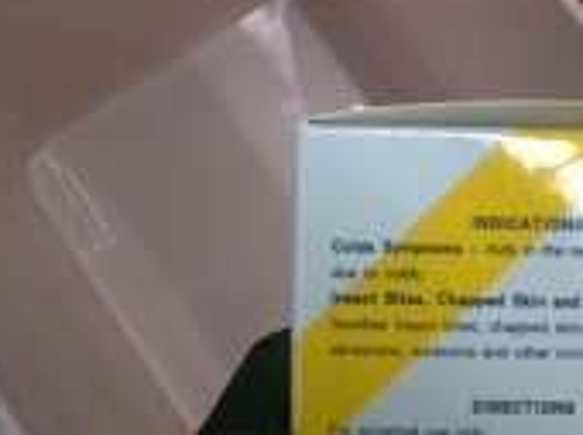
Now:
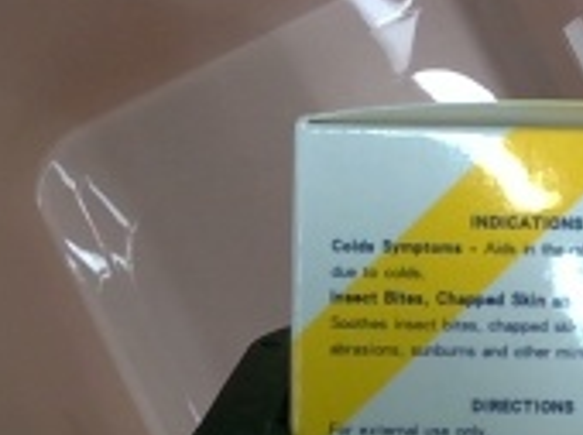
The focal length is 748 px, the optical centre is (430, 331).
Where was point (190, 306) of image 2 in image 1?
[153, 252]
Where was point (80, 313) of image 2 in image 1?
[75, 265]
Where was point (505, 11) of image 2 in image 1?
[351, 31]
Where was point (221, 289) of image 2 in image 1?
[174, 238]
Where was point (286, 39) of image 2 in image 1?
[202, 67]
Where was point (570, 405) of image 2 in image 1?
moved
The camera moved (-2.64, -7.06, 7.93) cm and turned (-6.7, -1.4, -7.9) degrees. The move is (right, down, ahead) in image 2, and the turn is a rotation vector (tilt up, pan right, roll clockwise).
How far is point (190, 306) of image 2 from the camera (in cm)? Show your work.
Match in image 1: (153, 252)
Lens distortion: small
Without the rotation = (153, 252) rotated by (6.7, 1.4, 7.9) degrees = (187, 126)
Disparity in y = 126 - 306 = -180 px
Pixels from centre = 126 - 331 = -205 px
Depth = (focal length * move down - pixels from centre * move ahead) / disparity = (748 * (-7.06) - (-205) * 7.93) / (-180) = (-5280.88 - (-1625.65)) / (-180) = -3655.23 / (-180) = 20.3 cm
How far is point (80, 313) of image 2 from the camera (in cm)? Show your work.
Match in image 1: (75, 265)
Lens distortion: small
Without the rotation = (75, 265) rotated by (6.7, 1.4, 7.9) degrees = (108, 129)
Disparity in y = 129 - 313 = -184 px
Pixels from centre = 129 - 331 = -202 px
Depth = (focal length * move down - pixels from centre * move ahead) / disparity = (748 * (-7.06) - (-202) * 7.93) / (-184) = (-5280.88 - (-1601.86)) / (-184) = -3679.02 / (-184) = 20.0 cm
